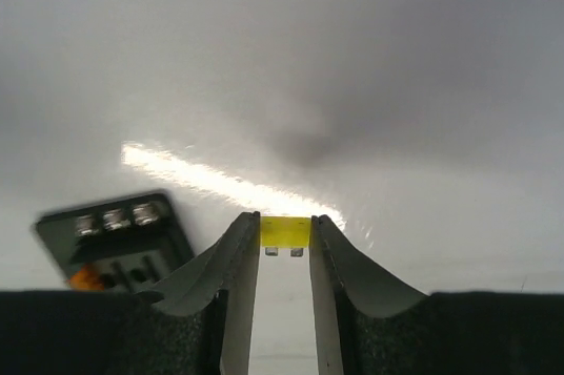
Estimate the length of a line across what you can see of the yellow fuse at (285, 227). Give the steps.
Actual span ≈ 1.1 cm
Edge pixels: (285, 216), (285, 248)
Apparent span = 248 - 216 = 32 px
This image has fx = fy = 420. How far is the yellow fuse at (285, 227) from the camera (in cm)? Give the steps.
Depth = focal length * actual span / apparent span = 420 * 1.1 / 32 = 14.4 cm
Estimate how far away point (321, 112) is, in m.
0.157
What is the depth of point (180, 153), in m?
0.171
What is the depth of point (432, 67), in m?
0.146
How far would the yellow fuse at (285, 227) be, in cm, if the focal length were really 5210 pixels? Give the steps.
Depth = focal length * actual span / apparent span = 5210 * 1.1 / 32 = 179.1 cm
